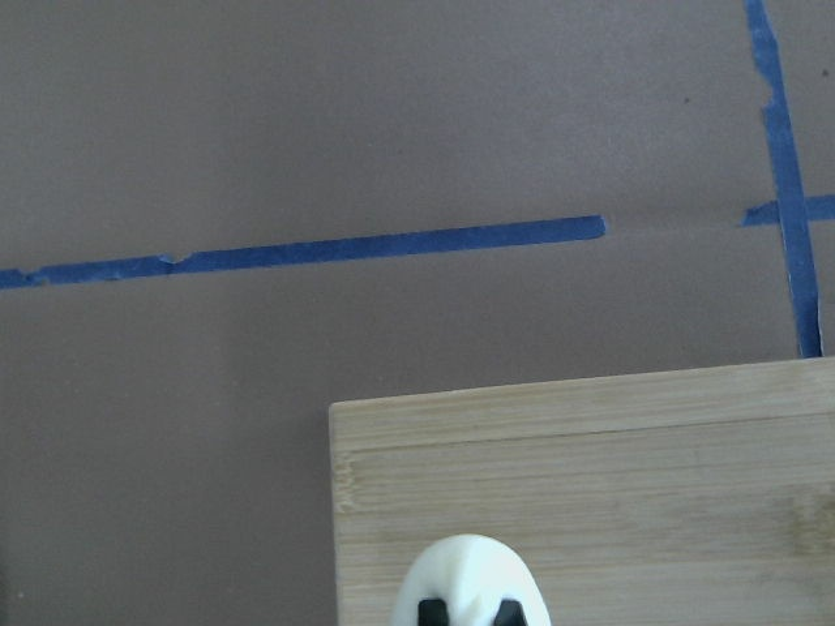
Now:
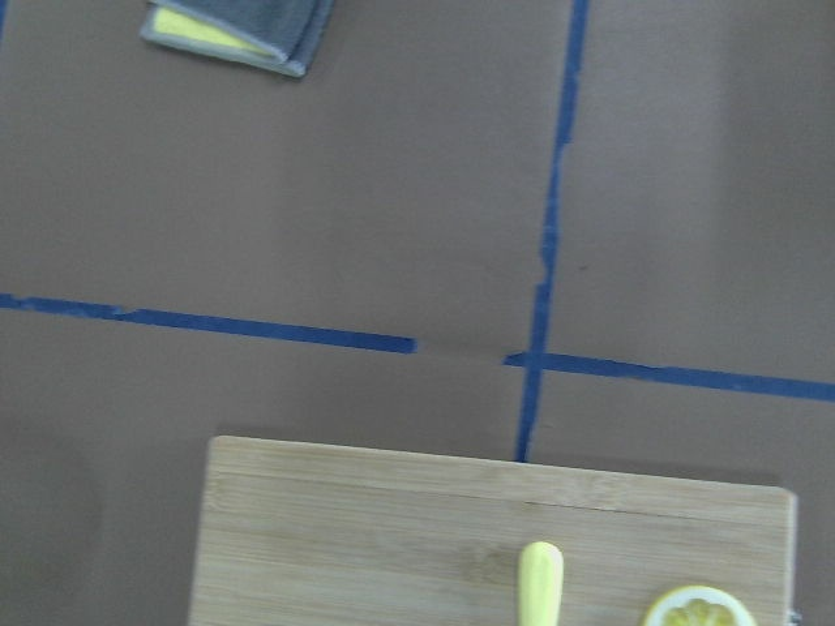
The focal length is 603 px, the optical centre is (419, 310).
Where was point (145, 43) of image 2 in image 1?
out of view
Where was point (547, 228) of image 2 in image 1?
[758, 35]
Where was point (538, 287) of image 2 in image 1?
[767, 111]
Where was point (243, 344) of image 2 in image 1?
[351, 273]
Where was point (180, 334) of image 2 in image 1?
[258, 277]
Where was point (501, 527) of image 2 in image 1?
[829, 455]
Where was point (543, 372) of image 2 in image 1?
[809, 225]
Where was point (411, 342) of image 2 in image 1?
[593, 221]
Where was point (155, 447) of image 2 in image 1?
[242, 444]
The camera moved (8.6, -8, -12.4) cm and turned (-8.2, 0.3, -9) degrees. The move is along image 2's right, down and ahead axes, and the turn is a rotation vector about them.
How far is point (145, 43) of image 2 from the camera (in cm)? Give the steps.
In image 1: out of view, so can't triangulate
Depth ≈ 41.1 cm
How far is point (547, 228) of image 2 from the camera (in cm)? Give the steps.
In image 1: (758, 35)
Lens distortion: small
With the camera's turn undone = (758, 35) rotated by (8.2, -0.3, 9) degrees = (827, -13)
Shift in x = 827 - 547 = 280 px
Pixels from centre = 827 - 419 = 408 px
Depth = (focal length · move right - pixels from centre · move ahead) / shift = (603 · 8.6 - 408 · (-12.4)) / 280 = (5185.8 - (-5059.2)) / 280 = 10245 / 280 = 36.6 cm
